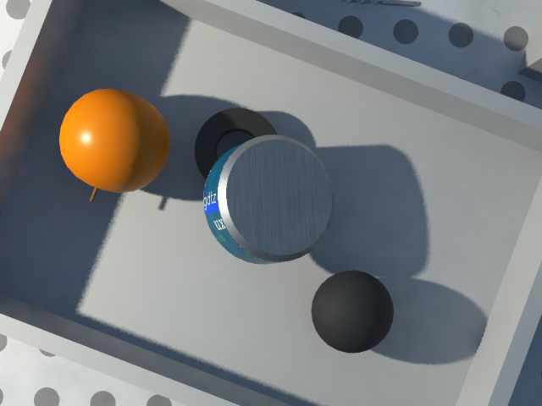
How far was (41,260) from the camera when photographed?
0.652 metres

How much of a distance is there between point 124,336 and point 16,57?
210 mm

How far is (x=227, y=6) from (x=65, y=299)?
9.44 inches

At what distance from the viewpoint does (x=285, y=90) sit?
0.657m

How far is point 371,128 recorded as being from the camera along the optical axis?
65.7cm

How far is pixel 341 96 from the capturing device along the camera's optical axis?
65.8 cm

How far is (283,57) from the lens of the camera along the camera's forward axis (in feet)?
2.159

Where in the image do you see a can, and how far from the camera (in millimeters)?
[268,200], 590 millimeters

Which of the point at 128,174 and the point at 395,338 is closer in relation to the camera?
the point at 128,174

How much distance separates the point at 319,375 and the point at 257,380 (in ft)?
0.148

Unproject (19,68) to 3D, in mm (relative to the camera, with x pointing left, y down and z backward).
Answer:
(163, -87, -584)

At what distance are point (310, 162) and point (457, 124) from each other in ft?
0.409

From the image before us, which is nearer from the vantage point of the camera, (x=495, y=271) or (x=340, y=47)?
(x=340, y=47)

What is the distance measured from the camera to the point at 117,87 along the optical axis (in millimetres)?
656

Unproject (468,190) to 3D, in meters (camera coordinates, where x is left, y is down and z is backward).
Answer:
(-0.144, -0.009, -0.656)

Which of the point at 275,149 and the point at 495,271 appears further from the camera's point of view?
the point at 495,271

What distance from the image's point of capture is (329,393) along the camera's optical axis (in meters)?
0.650

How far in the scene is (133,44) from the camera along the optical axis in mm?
657
